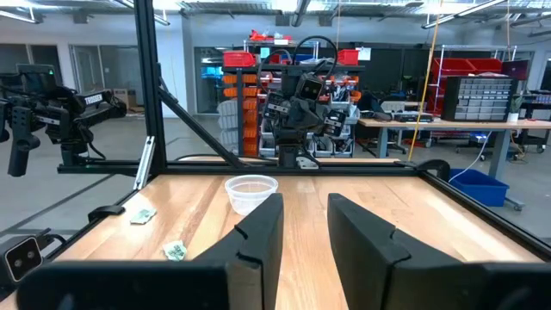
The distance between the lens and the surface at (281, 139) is 0.75m.
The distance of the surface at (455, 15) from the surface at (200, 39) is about 4.51m.
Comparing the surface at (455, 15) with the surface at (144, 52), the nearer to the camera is the surface at (144, 52).
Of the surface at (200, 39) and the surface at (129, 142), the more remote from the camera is the surface at (200, 39).
